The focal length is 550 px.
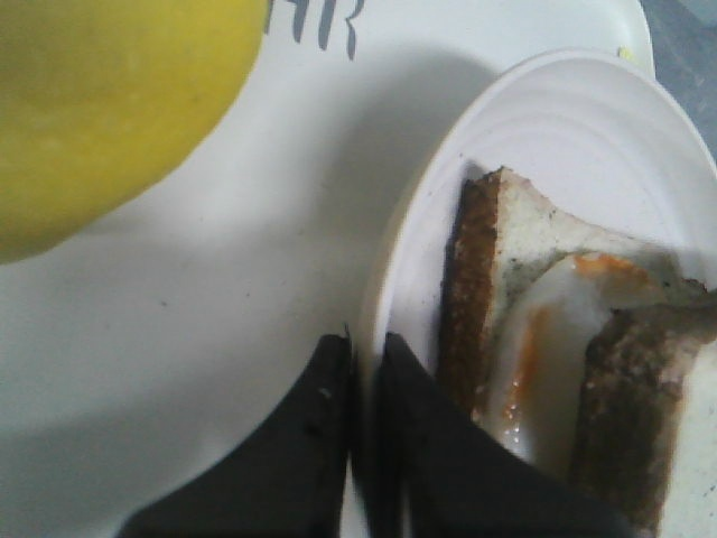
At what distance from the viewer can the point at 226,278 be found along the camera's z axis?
0.155m

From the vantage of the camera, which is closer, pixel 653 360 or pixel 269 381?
pixel 653 360

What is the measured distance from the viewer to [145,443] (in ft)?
0.446

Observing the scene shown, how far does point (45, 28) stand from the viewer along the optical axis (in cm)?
7.1

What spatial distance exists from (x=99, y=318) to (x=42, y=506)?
4.1 centimetres

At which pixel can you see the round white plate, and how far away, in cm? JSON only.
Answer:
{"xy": [583, 122], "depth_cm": 19.1}

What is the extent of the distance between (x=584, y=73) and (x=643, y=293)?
71mm

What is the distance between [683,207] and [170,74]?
20.6cm

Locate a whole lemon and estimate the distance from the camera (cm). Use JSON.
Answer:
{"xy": [105, 105], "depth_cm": 8.1}

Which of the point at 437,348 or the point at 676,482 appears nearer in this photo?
the point at 676,482

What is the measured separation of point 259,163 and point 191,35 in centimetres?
8.3

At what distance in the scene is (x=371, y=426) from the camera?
10.9 cm

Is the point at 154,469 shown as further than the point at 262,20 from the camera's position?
Yes

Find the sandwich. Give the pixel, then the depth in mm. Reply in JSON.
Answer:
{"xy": [561, 359], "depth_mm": 151}

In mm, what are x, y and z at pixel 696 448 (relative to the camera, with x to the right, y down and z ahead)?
(83, 50, 136)

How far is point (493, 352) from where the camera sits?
0.490 ft

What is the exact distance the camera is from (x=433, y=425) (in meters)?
0.082

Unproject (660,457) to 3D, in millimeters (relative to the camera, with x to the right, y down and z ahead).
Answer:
(73, 52, 134)

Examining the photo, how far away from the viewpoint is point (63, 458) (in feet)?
0.405

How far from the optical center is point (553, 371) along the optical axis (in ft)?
0.492
